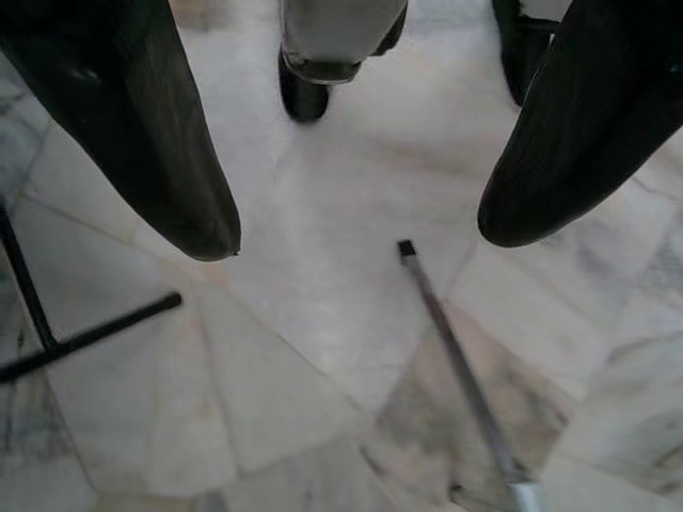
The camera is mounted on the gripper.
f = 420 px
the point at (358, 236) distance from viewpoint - 639 mm
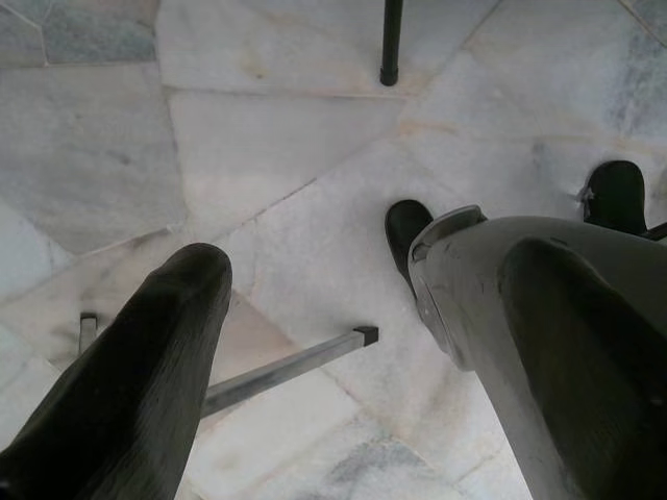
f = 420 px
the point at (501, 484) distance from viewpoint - 612 mm
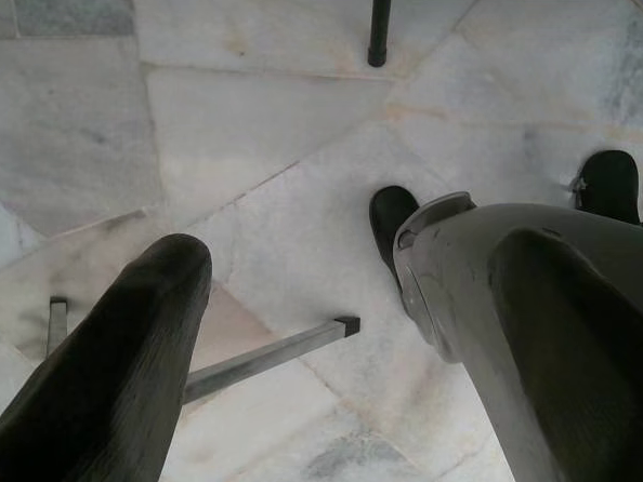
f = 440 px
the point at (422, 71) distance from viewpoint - 562 mm
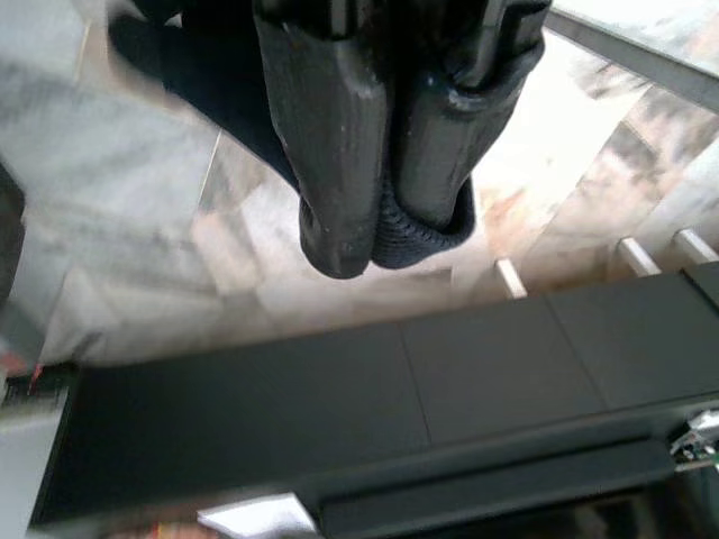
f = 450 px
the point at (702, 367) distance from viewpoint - 921 mm
